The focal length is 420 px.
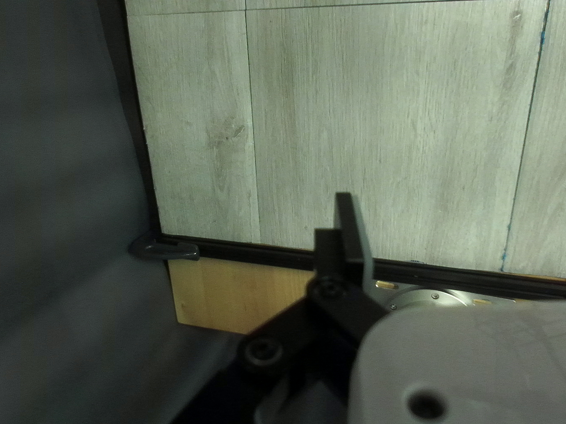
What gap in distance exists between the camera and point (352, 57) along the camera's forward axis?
0.460m

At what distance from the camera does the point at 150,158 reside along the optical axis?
1.960 feet

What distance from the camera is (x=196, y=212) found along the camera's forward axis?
603 mm

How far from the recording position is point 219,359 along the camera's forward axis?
2.599 feet

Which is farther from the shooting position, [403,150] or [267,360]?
[403,150]

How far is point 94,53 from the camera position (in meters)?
0.575

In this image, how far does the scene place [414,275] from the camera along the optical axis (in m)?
0.531

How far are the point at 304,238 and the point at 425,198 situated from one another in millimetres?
164

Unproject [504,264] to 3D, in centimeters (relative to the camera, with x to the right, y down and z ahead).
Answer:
(26.0, 6.2, 48.5)

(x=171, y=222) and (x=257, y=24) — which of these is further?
(x=171, y=222)

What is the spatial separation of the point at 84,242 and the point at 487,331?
54.9 cm

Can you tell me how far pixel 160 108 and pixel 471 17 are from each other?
1.253ft

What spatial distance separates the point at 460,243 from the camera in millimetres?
494

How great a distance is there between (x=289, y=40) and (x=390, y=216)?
0.237 m

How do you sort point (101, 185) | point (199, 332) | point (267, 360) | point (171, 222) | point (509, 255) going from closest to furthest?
1. point (267, 360)
2. point (509, 255)
3. point (101, 185)
4. point (171, 222)
5. point (199, 332)

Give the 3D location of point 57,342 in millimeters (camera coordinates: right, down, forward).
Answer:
(-257, 150, 501)

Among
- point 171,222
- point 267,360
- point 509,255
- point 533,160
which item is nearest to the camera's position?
point 267,360

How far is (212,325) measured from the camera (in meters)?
0.675

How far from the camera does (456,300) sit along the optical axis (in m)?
0.510

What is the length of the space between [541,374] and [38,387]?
53.7 centimetres

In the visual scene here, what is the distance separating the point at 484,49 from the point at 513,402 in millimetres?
434

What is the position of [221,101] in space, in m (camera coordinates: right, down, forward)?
(-0.076, -0.137, 0.530)

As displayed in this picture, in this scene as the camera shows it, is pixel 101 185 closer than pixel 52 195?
No
